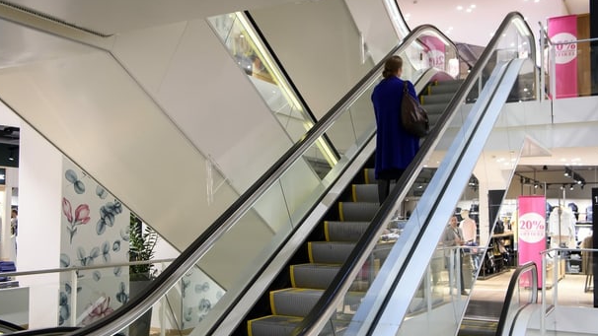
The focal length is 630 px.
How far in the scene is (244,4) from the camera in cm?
397

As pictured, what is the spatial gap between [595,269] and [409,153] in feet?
18.8

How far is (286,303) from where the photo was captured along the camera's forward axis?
4753 millimetres

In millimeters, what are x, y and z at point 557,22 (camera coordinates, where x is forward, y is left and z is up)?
(15849, -6500, 3679)

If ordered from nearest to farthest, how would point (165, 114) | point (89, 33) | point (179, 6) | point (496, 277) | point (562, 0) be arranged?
point (179, 6) → point (89, 33) → point (165, 114) → point (496, 277) → point (562, 0)

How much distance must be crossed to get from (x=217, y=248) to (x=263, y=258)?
471 mm

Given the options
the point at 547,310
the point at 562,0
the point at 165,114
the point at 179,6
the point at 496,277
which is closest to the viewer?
the point at 179,6

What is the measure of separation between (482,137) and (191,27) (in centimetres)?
304

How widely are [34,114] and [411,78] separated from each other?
5312 millimetres

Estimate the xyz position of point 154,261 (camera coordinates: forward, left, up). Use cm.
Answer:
(751, 172, -111)

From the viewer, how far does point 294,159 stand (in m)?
5.37

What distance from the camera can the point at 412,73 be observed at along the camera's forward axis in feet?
30.4

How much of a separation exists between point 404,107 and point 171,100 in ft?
7.17

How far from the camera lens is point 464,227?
5.96m

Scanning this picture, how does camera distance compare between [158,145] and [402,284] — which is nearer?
[402,284]

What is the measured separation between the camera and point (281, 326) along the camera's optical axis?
437 cm

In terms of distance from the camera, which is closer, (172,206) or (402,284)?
(402,284)

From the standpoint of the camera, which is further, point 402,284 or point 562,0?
point 562,0

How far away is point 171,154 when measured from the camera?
634 centimetres

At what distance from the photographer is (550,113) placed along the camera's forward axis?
8.83 meters

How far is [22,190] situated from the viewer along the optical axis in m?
8.37

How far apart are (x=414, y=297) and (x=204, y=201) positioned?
3.41 m

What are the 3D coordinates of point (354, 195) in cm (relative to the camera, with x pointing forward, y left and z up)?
(629, -56, -28)
